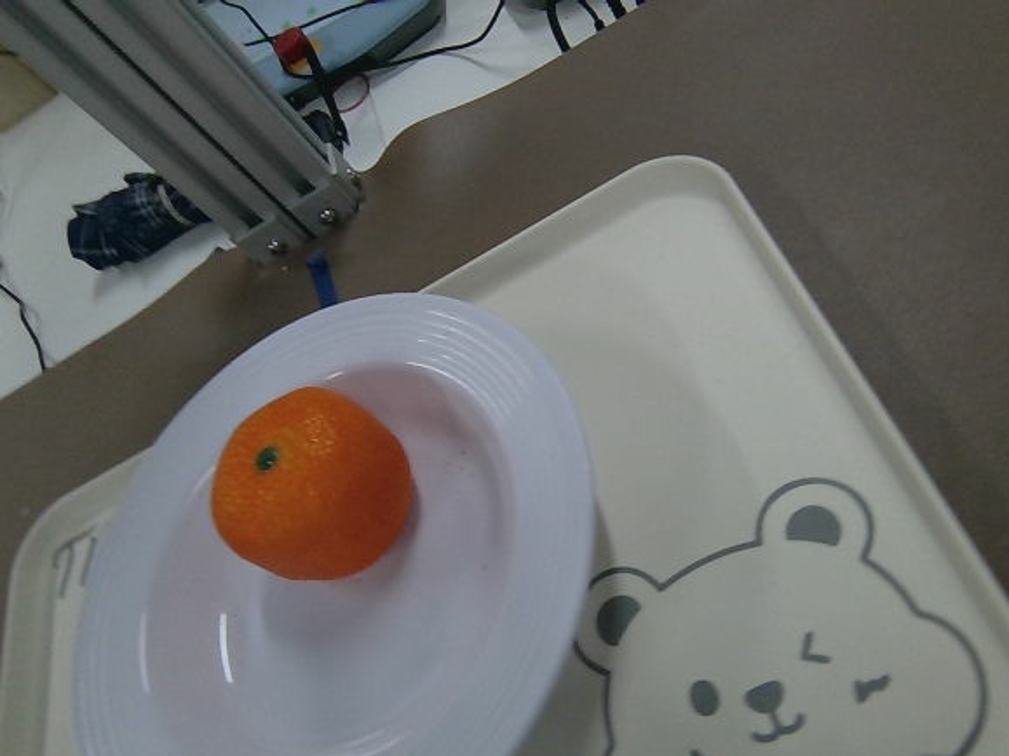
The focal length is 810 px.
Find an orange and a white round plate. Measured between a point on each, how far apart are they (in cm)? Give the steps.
Orange: at (311, 483), depth ≈ 26.4 cm
White round plate: at (351, 699), depth ≈ 28.8 cm
Difference across the image ≈ 8.0 cm
Depth difference = 28.8 − 26.4 = 2.4 cm
Total distance = √(difference across the image² + depth difference²) = √(8.0² + 2.4²) = 8.4 cm
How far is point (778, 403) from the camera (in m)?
0.283
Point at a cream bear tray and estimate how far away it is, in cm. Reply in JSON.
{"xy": [697, 349], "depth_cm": 30.5}
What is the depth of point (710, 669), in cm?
25.2
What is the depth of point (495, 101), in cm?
41.0
